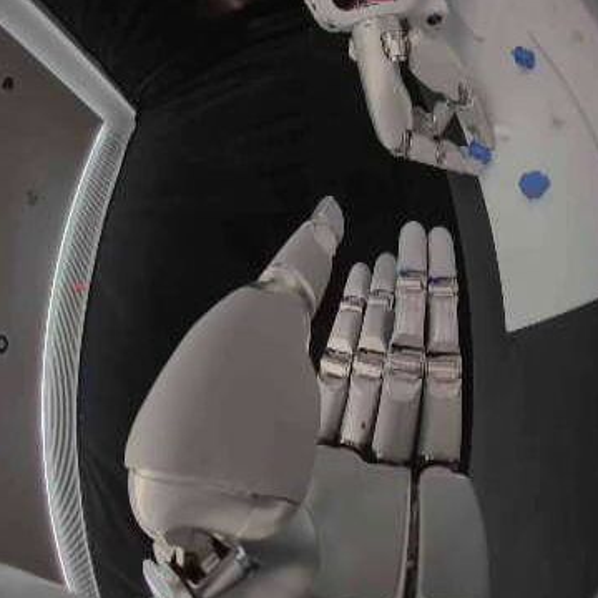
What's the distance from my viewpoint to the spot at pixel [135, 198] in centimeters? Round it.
about 102cm
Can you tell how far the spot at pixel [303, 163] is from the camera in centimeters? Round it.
about 74cm
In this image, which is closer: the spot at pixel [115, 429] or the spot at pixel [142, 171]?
the spot at pixel [115, 429]
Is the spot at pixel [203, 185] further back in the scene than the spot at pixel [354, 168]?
yes
